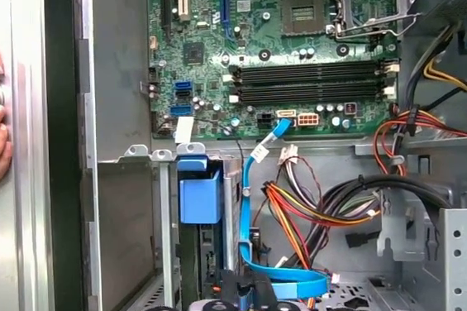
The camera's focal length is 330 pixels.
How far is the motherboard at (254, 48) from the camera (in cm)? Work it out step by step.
Physical size ≈ 24.6 cm
Opposite edges: (149, 48), (397, 48)
Size in pixels = 397 - 149 = 248 px
Depth = focal length · physical size / size in pixels = 330 · 24.6 / 248 = 32.7 cm
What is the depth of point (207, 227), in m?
0.20
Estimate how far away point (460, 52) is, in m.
0.31
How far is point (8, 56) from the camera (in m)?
0.39
